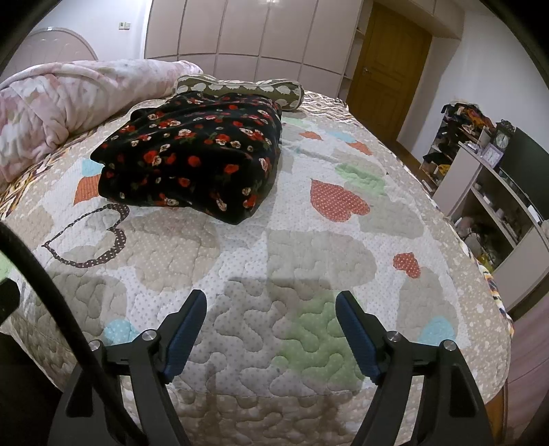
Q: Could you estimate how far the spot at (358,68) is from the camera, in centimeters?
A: Approx. 191.1 cm.
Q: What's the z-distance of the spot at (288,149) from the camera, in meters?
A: Approx. 0.381 m.
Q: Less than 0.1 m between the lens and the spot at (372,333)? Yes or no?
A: Yes.
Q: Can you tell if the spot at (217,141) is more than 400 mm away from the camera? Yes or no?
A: No.
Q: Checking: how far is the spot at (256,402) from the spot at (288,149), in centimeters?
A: Approx. 39.3 cm.
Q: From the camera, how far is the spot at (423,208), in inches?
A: Approx. 13.0 in.
